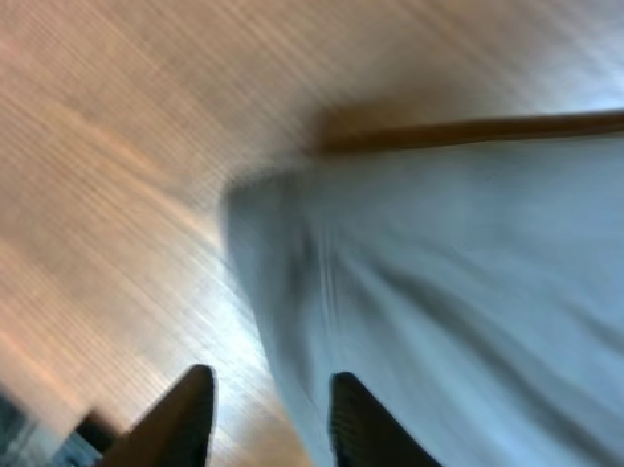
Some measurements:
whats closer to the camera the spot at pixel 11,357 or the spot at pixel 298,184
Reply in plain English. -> Should be the spot at pixel 298,184.
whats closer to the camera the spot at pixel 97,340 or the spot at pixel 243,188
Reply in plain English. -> Should be the spot at pixel 243,188.
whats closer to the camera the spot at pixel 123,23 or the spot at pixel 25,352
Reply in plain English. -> Should be the spot at pixel 123,23.
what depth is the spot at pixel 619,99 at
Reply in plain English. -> It's about 162 mm away.
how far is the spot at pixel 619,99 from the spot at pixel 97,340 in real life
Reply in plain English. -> About 311 mm, straight-line.
